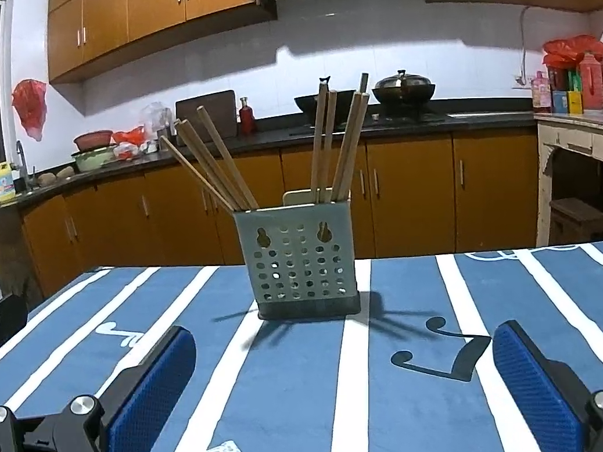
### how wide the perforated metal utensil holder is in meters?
Approx. 0.127 m.

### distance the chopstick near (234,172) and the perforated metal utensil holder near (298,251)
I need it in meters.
Approx. 0.112 m.

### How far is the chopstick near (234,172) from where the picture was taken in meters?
Approx. 0.358 m.

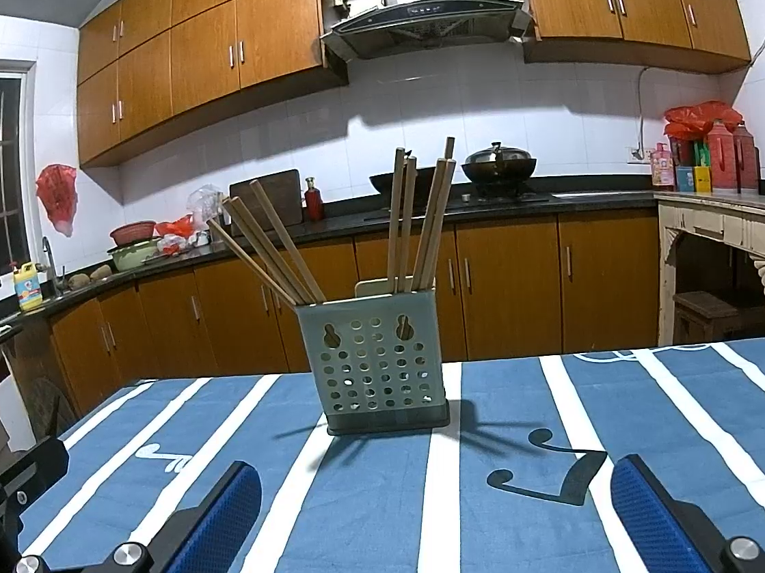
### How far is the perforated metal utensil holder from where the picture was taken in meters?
Approx. 0.390 m.

